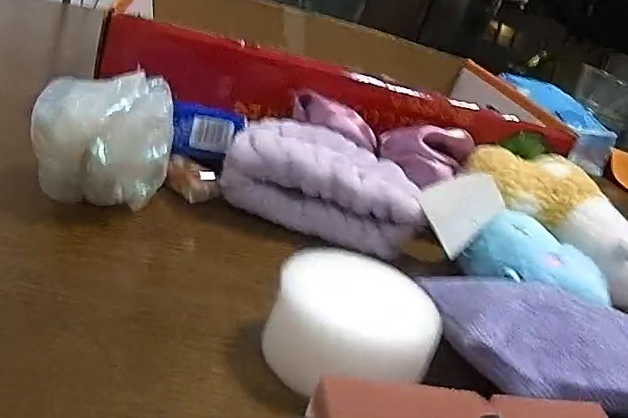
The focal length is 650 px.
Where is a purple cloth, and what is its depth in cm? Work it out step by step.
Pixel: (291, 173)
Edges: (228, 151), (422, 216)
Apparent size = √((422 − 228)² + (216 − 151)²) = 205 px
Physical size ≈ 9.9 cm
Distance = focal length × physical size / apparent size = 650 × 9.9 / 205 = 31.4 cm
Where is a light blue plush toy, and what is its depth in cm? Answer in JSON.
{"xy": [512, 247], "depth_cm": 30.6}
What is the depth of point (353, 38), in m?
0.579
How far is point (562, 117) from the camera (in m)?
0.644
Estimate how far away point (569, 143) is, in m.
0.445
